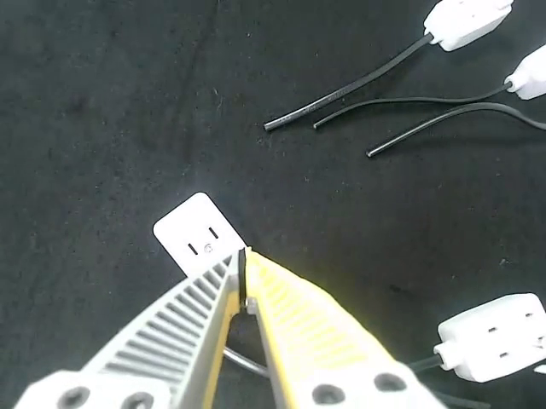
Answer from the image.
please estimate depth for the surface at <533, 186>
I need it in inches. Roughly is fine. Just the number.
9
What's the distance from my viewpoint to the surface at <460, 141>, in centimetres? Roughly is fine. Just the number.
23
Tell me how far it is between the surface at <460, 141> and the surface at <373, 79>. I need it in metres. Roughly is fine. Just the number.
0.06
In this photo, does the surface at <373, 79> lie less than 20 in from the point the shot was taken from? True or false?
true
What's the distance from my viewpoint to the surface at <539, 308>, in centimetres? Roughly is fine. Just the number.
19
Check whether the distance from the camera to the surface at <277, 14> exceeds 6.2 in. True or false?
true
